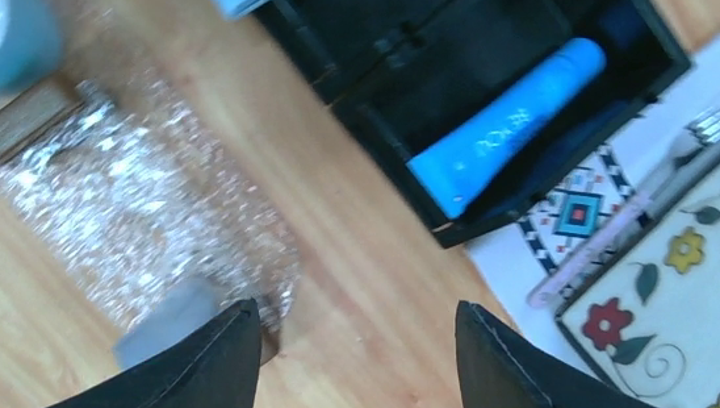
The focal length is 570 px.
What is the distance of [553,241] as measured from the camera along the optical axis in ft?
1.356

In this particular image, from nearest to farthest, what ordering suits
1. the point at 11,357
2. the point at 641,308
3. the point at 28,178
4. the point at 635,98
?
the point at 28,178 → the point at 635,98 → the point at 11,357 → the point at 641,308

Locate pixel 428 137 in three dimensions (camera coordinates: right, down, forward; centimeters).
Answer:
(4.8, -4.6, 39.8)

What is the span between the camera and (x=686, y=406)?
0.427 meters

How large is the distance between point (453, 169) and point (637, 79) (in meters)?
0.129

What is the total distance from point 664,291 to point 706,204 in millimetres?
70

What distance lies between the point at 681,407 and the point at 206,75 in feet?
1.409

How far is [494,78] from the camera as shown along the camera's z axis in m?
0.401

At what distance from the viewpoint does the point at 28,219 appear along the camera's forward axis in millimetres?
303

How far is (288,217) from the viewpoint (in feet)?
1.287

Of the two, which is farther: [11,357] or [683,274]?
[683,274]

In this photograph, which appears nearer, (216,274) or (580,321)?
(216,274)

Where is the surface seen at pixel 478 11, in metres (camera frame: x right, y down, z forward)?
(0.081, -0.131, 0.395)

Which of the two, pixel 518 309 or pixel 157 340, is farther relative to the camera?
pixel 518 309

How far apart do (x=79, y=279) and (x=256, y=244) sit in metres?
0.118

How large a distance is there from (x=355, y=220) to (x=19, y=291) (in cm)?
23.2

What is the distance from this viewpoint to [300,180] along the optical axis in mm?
391

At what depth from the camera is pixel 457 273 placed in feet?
1.348

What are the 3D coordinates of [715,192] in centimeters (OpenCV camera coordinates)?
(25.9, -0.8, 40.9)

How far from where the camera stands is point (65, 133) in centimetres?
30.2

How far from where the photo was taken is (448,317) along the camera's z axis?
413mm

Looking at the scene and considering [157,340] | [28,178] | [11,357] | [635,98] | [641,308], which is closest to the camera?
[157,340]

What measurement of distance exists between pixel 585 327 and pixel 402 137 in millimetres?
191
